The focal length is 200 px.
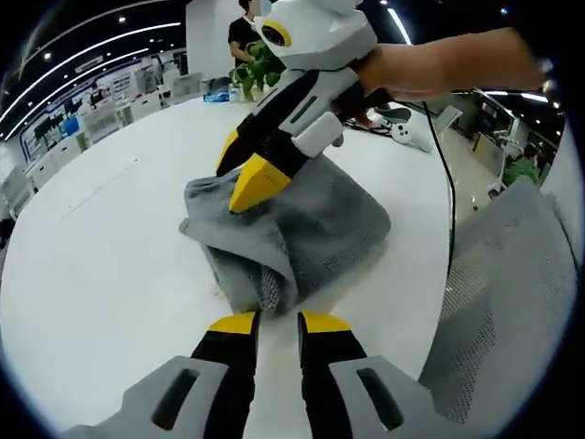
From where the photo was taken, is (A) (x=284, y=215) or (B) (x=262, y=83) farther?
(B) (x=262, y=83)

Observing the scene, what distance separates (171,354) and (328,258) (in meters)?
0.167

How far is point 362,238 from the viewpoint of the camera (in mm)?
194

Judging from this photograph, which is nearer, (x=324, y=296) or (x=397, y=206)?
(x=324, y=296)

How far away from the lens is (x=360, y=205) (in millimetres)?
210

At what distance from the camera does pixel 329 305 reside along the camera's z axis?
6.32 inches

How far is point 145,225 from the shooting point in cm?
20.8

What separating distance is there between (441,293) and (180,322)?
0.884 feet

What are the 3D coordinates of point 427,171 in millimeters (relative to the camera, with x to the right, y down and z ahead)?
(315, -113, 373)

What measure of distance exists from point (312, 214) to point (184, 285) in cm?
14.4

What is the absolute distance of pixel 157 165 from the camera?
32.0 cm

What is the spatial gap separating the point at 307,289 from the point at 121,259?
22.1 cm

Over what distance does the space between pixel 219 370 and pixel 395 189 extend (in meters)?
0.335

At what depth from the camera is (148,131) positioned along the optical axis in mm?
494

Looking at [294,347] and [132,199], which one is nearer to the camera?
[294,347]

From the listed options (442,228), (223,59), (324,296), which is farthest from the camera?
(223,59)

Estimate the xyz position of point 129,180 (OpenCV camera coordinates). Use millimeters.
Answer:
(-315, -78, 282)

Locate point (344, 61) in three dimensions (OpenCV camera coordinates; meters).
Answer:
(0.035, -0.104, 0.096)

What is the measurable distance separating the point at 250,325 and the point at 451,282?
0.238 meters

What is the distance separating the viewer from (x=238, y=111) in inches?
22.99

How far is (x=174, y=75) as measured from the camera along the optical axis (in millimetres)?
2017

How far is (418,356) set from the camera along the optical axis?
0.119 m

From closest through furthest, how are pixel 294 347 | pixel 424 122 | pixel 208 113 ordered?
pixel 294 347 < pixel 208 113 < pixel 424 122
